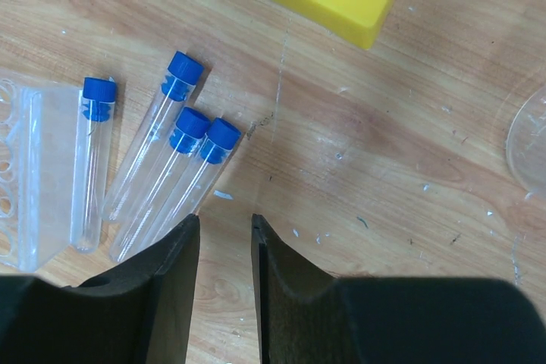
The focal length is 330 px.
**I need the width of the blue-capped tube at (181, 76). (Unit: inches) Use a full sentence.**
Side to side, the width of the blue-capped tube at (181, 76) is about 0.5 inches.

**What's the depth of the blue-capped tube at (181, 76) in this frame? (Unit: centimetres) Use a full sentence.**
Along the camera's viewing axis, the blue-capped tube at (181, 76) is 12.7 centimetres out.

